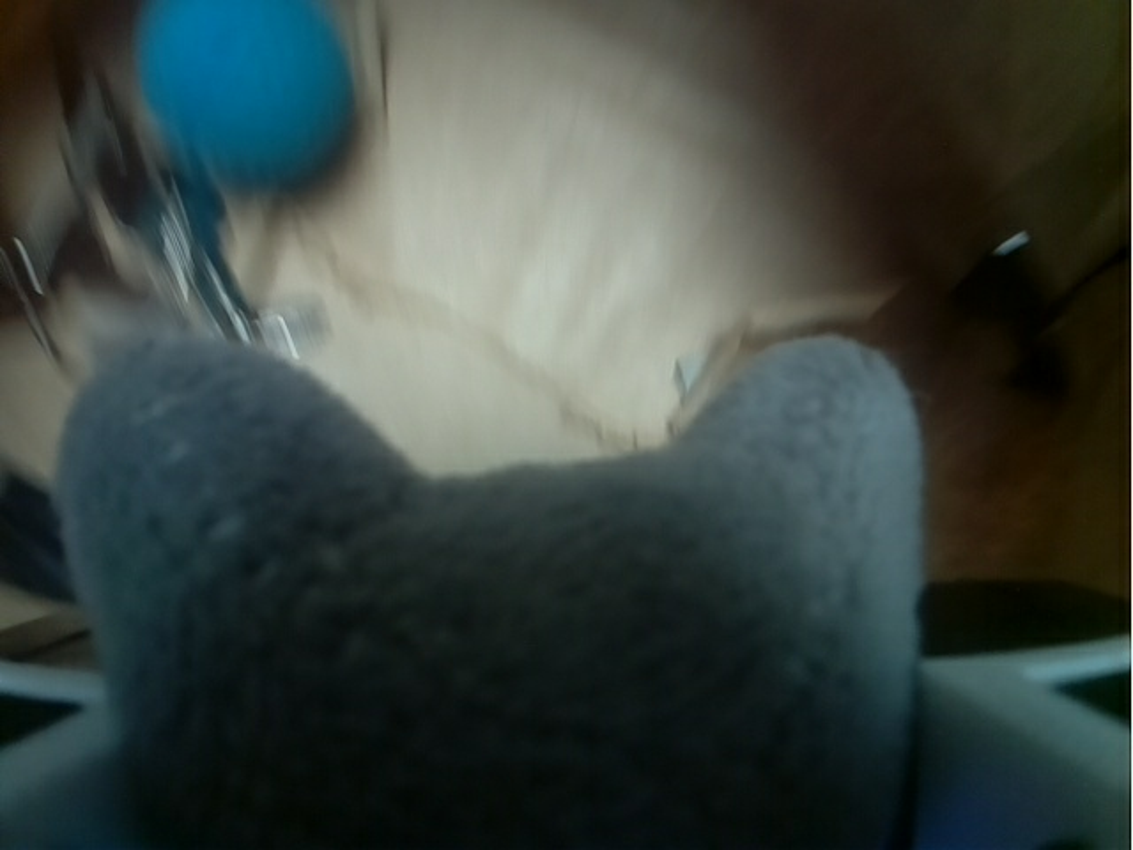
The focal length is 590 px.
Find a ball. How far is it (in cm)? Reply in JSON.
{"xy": [245, 78], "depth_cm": 9.5}
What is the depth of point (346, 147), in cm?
13.0
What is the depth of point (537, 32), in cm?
12.9
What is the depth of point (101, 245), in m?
0.13
